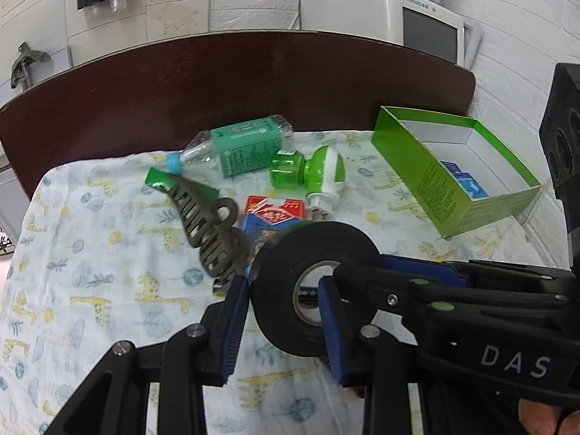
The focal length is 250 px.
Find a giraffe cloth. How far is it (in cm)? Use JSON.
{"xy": [104, 266], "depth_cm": 20.3}
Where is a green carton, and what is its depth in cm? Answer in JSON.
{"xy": [414, 140], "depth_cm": 28.2}
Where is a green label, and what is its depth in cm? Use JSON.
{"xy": [246, 145], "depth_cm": 26.8}
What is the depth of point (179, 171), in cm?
27.0
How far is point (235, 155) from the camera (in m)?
0.269
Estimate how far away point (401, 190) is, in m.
0.313
